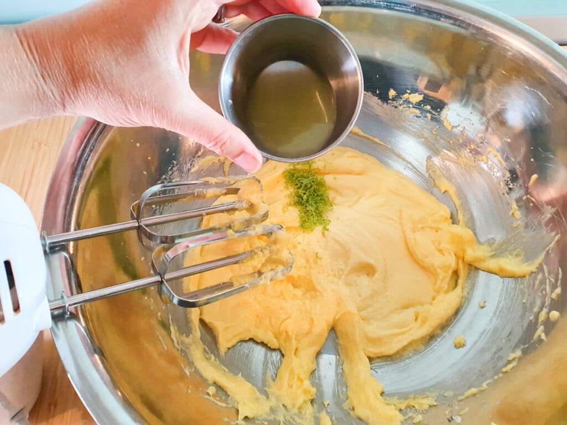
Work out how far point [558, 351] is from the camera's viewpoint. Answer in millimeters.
roughly 356 millimeters

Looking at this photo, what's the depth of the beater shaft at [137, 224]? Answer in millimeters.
roughly 351 millimeters

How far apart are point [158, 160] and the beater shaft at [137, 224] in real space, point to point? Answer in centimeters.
roughly 7.2 centimeters

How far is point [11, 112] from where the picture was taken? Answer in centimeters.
roughly 29.7 centimeters

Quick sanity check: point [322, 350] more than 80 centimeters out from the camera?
no

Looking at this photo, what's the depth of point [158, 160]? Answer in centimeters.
roughly 40.7 centimeters

